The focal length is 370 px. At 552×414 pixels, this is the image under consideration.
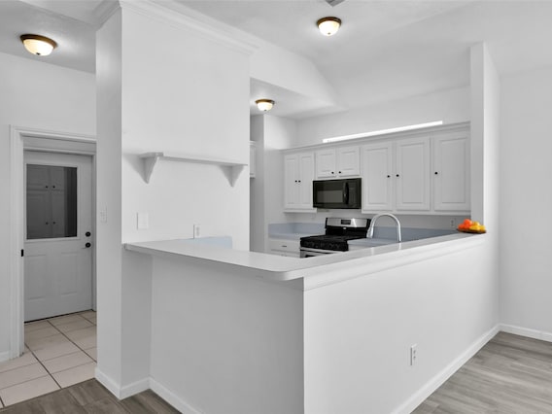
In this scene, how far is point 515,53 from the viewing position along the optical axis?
3.44 metres

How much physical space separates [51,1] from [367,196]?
3.59 m

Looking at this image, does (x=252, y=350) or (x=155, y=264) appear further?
(x=155, y=264)

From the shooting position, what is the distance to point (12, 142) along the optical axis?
3.46 m

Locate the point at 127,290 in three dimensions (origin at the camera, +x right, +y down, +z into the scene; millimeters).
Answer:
(-1021, 574, 2615)

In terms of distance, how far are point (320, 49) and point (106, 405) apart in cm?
368

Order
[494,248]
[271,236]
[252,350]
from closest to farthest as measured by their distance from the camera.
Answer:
1. [252,350]
2. [494,248]
3. [271,236]

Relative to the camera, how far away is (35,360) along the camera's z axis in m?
3.31

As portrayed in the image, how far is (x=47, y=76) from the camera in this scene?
146 inches

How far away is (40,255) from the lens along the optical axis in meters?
4.46

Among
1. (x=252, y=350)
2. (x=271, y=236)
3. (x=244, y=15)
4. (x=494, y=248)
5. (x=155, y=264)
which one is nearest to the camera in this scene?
(x=252, y=350)

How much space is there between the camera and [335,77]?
4574 millimetres

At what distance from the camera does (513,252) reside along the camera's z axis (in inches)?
150

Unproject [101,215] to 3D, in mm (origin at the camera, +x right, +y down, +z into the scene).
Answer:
(-1318, 63, 2874)

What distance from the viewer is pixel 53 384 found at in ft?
9.25

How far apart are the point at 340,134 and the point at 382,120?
2.16ft

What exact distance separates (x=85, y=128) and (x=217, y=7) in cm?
197

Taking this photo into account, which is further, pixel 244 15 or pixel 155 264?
pixel 244 15

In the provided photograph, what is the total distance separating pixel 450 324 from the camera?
276cm

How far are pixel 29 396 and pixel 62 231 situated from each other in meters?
2.42

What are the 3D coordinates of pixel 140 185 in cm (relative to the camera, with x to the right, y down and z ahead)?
(-98, -16, 274)

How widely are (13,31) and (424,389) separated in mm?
4046

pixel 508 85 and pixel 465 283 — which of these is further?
pixel 508 85
